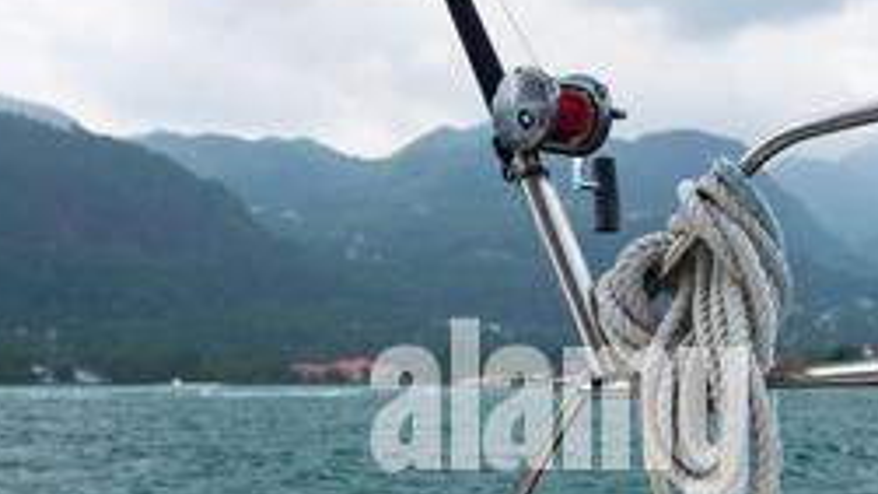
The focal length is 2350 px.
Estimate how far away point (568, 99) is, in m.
2.363
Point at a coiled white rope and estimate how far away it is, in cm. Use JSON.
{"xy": [708, 348], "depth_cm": 217.4}
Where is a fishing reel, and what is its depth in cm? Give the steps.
Location: (561, 131)
Opposite edges: (508, 75), (620, 225)
Size in the image = sqrt((620 - 508)**2 + (225 - 75)**2) = 187 px
Physical size ~ 18.9 cm
Depth = focal length * physical size / size in the image = 2350 * 18.9 / 187 = 237.5 cm
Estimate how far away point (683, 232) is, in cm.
220.2
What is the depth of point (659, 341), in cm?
222.6
